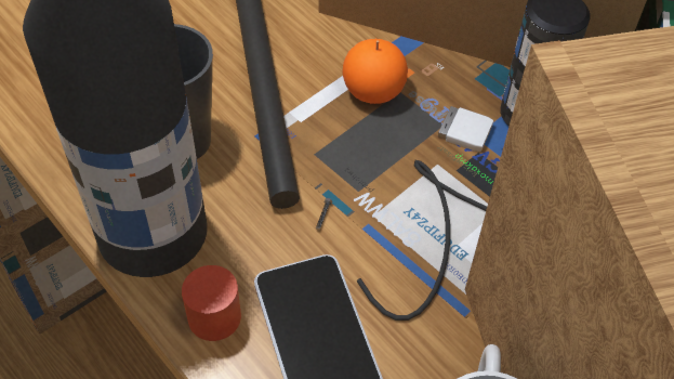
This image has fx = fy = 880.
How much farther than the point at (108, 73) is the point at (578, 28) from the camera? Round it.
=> 18 centimeters.
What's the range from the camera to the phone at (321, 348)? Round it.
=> 66 centimeters.
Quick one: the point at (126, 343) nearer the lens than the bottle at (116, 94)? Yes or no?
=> No.
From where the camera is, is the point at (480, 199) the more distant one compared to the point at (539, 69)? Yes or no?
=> Yes.
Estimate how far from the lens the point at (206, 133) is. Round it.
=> 76 centimeters.
